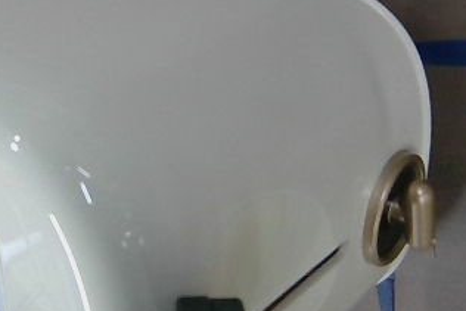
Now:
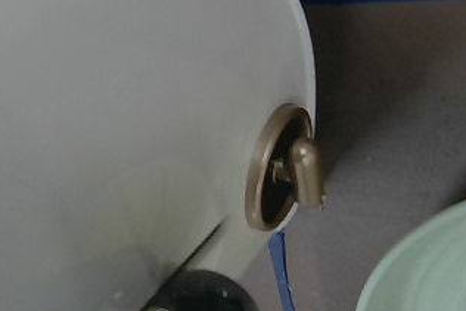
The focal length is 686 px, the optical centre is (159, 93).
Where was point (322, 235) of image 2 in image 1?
[432, 281]
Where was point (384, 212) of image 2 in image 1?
out of view
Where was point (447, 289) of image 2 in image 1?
out of view
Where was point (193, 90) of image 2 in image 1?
[342, 135]
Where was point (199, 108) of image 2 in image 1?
[348, 151]
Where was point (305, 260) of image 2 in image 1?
[414, 305]
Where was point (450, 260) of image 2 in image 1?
out of view
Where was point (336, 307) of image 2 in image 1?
out of view
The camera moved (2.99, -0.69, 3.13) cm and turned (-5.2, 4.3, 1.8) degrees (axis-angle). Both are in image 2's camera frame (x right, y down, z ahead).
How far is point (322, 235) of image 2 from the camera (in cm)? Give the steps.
In image 1: (432, 281)
Lens distortion: small
Without the rotation = (432, 281) rotated by (5.2, -4.3, -1.8) degrees = (374, 204)
Parallax in x = 374 - 322 = 52 px
Pixels from centre = 374 - 159 = 215 px
Depth = (focal length * move right - pixels from centre * move ahead) / parallax = (686 * 2.99 - 215 * 3.13) / 52 = (2051.14 - 672.95) / 52 = 1378.19 / 52 = 26.5 cm
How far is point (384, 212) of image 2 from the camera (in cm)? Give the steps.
In image 1: out of view, so can't triangulate
Depth ≈ 24.4 cm
